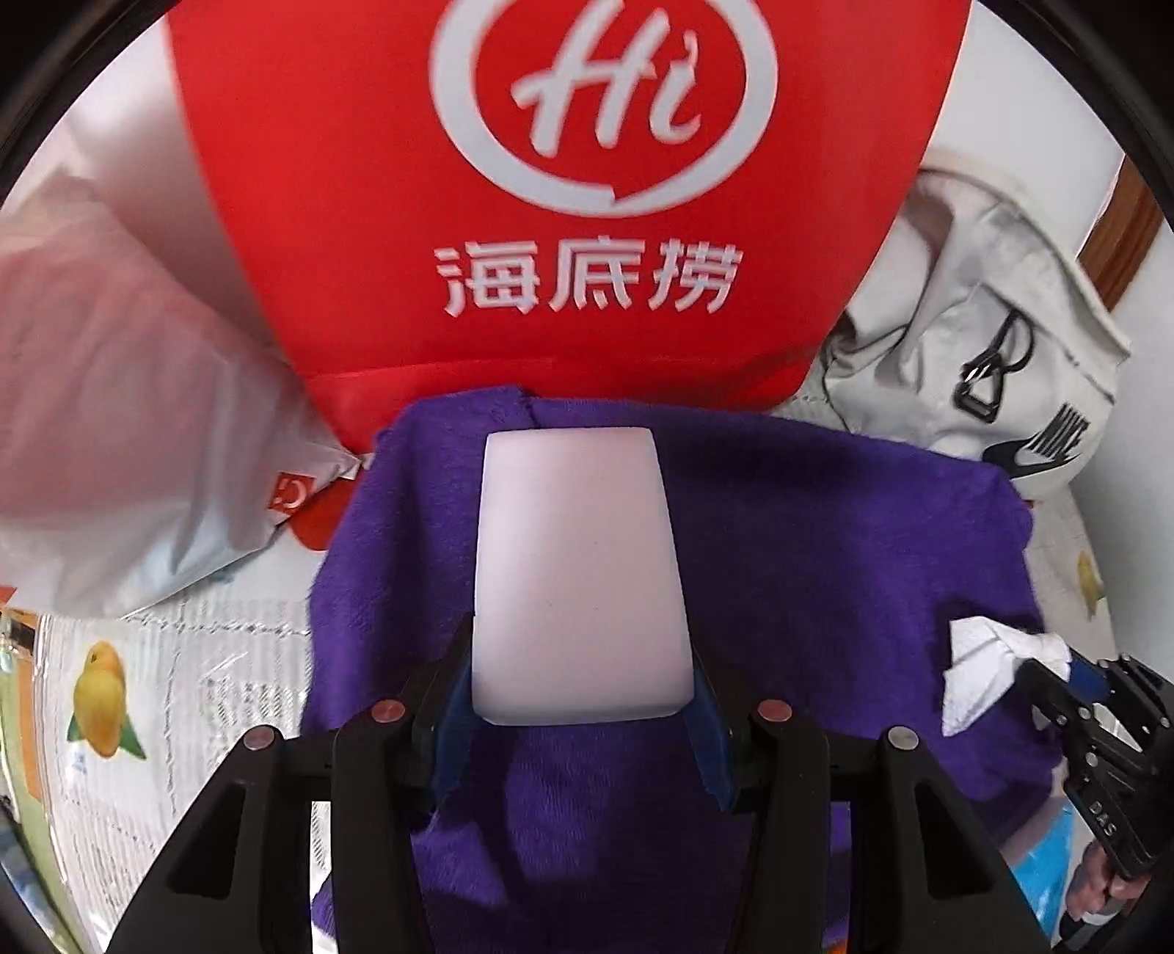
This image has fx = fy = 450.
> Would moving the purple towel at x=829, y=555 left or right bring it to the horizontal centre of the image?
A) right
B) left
B
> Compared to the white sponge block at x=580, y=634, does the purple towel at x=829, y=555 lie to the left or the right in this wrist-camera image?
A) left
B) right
B
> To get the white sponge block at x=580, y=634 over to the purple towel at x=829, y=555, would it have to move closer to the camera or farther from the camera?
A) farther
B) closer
A
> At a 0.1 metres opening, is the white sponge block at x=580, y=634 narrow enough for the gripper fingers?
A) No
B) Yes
B
